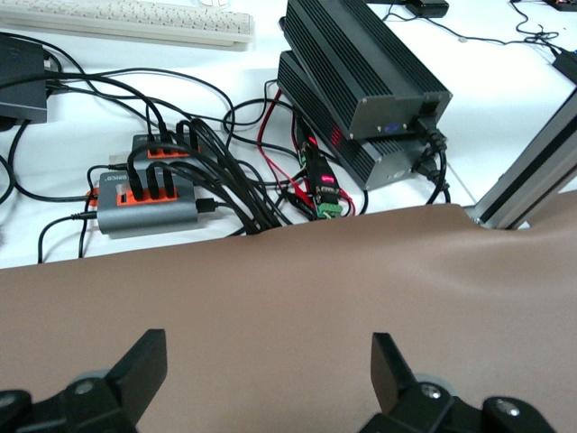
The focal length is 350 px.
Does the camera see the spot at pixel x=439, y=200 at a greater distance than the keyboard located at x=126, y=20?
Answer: No.
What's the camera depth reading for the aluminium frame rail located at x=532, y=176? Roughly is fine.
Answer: 14 in.
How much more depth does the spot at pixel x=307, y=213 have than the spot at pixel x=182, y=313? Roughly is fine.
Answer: 3 in.
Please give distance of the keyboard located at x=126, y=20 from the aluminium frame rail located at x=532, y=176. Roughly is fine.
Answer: 25 in.
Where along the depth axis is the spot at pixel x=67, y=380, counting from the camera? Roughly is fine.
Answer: 10 in.
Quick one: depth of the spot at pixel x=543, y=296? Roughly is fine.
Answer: 14 in.
